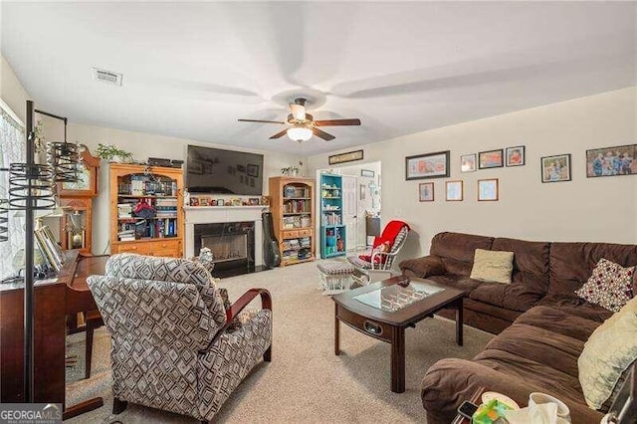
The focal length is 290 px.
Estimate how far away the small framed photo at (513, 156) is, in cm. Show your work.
Opposite edges: (515, 146), (515, 166)
Real size ≈ 25.6 cm
Size in the image = 166 - 146 = 20 px
Depth = focal length · real size / size in the image = 290 · 25.6 / 20 = 371.2 cm
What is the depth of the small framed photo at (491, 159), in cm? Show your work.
Opposite edges: (478, 159), (504, 159)
Real size ≈ 34.9 cm
Size in the image = 504 - 478 = 26 px
Depth = focal length · real size / size in the image = 290 · 34.9 / 26 = 389.3 cm
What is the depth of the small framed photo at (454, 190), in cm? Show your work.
Opposite edges: (454, 180), (454, 201)
Real size ≈ 30.6 cm
Size in the image = 201 - 180 = 21 px
Depth = focal length · real size / size in the image = 290 · 30.6 / 21 = 422.6 cm
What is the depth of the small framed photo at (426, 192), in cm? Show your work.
Opposite edges: (426, 182), (426, 202)
Real size ≈ 31.3 cm
Size in the image = 202 - 182 = 20 px
Depth = focal length · real size / size in the image = 290 · 31.3 / 20 = 453.9 cm
